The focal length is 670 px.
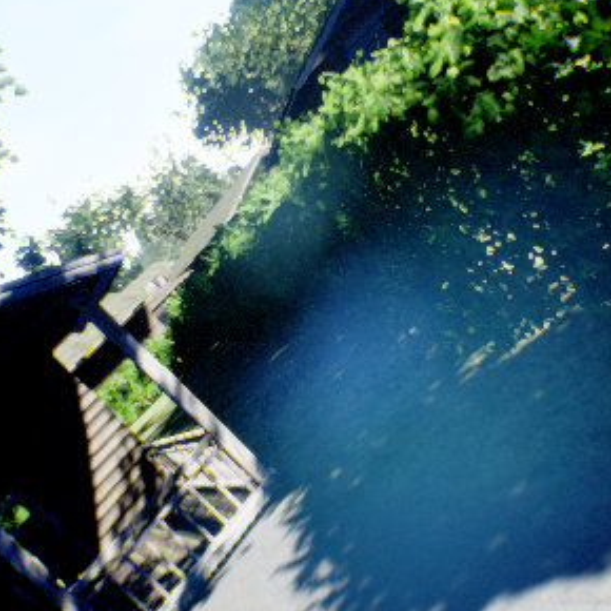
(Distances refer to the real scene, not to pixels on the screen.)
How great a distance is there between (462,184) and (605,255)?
50.4 inches

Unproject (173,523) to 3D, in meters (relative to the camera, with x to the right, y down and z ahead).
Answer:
(-2.17, 3.57, 11.33)

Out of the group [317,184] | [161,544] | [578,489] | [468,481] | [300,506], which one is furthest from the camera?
[161,544]

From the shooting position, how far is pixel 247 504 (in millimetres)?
8696

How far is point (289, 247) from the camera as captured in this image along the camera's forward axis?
32.3 ft

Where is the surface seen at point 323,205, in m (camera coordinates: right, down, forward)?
(0.18, -1.00, 6.62)

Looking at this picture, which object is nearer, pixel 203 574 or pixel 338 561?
pixel 338 561

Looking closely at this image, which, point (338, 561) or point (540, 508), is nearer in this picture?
point (540, 508)

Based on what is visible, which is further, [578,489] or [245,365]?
[245,365]

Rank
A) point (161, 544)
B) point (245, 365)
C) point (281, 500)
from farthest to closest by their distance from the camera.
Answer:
point (245, 365) → point (161, 544) → point (281, 500)

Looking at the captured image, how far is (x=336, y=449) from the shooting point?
844 centimetres

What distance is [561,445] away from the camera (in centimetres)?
488

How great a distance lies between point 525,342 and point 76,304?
17.3 feet

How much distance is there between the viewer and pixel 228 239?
10.6m

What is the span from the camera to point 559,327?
6.33m

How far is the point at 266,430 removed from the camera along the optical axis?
38.5 feet

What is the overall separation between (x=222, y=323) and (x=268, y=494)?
1333cm

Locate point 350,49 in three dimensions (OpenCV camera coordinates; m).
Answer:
(1.14, -6.46, 16.66)

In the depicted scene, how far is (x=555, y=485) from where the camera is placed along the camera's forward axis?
459cm

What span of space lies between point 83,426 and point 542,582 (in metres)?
10.4

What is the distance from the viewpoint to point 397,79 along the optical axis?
12.9 ft

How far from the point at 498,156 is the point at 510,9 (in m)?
0.84

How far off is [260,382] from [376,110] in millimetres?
12468
